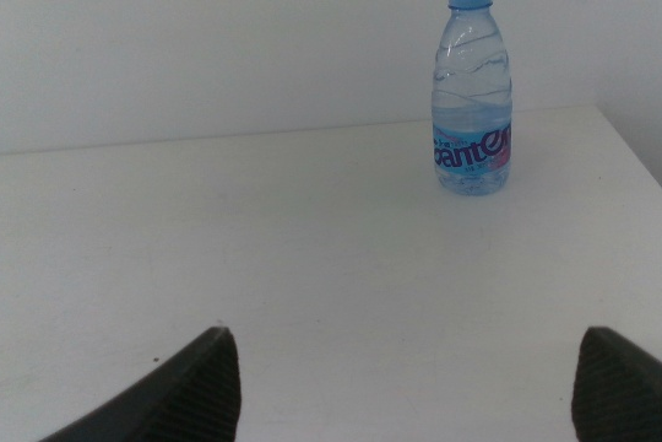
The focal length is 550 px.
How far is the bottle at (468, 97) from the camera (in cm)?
43.0
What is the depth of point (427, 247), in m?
0.41
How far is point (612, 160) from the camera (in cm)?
50.5
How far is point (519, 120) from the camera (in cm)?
59.6
